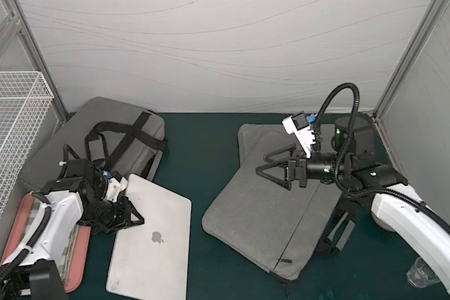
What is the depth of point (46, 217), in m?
0.53
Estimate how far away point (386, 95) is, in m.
1.20
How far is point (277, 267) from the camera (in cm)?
85.2
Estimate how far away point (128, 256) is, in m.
0.78
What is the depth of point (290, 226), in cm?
91.0
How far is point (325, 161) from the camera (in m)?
0.67
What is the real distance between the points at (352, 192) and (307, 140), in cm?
13.6
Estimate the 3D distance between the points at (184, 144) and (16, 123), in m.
0.56
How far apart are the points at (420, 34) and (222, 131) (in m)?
0.67
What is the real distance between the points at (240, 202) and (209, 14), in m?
0.55
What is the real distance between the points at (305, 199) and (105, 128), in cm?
67.5
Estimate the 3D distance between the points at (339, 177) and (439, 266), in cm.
20.5
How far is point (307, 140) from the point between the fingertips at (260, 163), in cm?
11.5
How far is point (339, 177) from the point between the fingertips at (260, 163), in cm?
17.4
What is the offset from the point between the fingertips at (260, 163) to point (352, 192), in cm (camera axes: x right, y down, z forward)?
14.4, 4.4, -13.6
